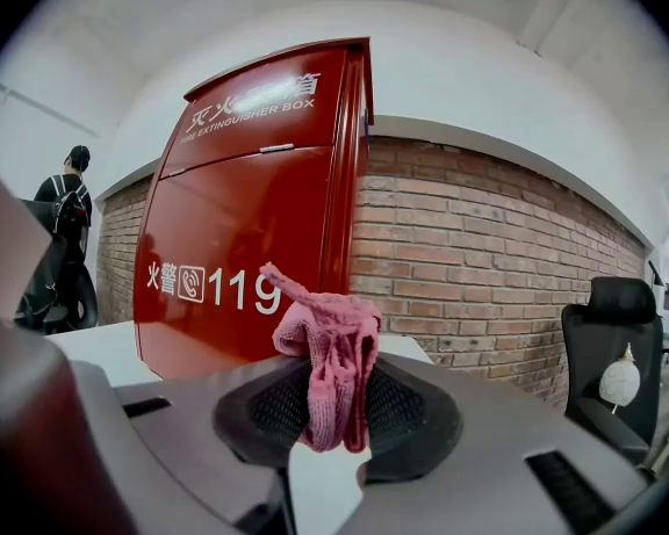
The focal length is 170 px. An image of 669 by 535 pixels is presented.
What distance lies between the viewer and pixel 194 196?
0.170m

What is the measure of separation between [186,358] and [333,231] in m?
0.225

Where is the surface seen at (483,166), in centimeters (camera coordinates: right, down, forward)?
(57.8, -39.4, 49.9)

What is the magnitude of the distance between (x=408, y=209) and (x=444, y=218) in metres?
0.130

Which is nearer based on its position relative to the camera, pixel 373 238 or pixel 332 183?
pixel 332 183

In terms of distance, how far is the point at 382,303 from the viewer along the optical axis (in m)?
0.543

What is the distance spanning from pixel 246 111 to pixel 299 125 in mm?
89

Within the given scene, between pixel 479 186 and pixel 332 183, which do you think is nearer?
pixel 332 183

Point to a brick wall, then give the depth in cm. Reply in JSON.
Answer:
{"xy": [472, 261], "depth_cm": 50.2}

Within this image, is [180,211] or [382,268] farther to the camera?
[382,268]

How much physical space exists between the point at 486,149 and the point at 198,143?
0.821 metres

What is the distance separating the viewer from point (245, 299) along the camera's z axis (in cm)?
14.7

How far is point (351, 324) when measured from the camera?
0.088 metres

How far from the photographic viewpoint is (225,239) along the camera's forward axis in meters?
0.155

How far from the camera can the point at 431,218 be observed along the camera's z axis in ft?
1.738

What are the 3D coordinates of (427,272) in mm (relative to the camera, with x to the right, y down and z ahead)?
(301, 16, 525)

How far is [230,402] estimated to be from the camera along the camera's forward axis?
49 millimetres

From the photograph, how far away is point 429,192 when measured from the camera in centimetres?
53.4
